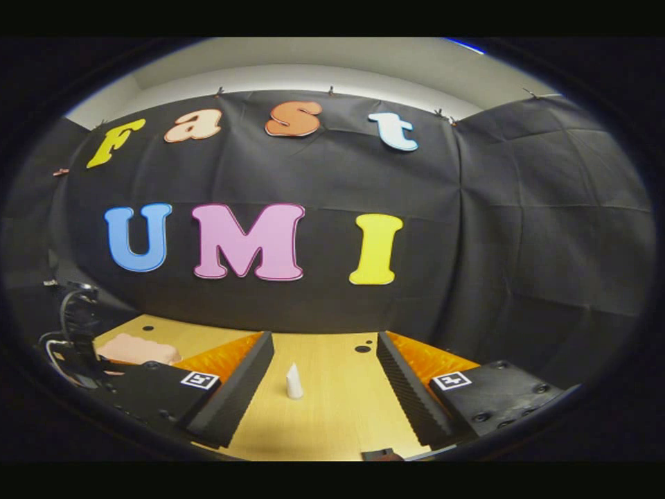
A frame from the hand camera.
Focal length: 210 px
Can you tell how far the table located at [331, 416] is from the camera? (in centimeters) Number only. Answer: 34.4
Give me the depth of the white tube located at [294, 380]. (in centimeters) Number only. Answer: 39.1
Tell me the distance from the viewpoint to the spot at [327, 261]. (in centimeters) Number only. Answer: 68.3
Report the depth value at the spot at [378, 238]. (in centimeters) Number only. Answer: 68.9
